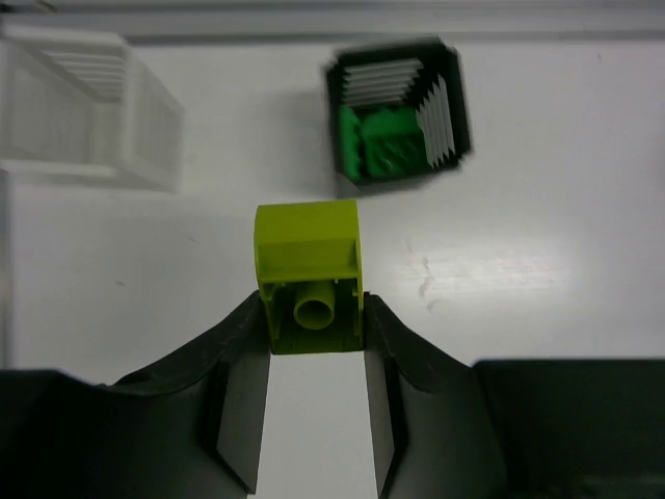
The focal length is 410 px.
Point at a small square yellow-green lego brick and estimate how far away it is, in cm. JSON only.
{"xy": [306, 241], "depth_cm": 12.0}
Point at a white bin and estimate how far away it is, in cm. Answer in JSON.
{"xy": [86, 113], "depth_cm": 33.2}
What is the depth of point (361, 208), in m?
0.356
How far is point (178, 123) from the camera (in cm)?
33.9
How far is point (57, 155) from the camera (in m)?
0.299
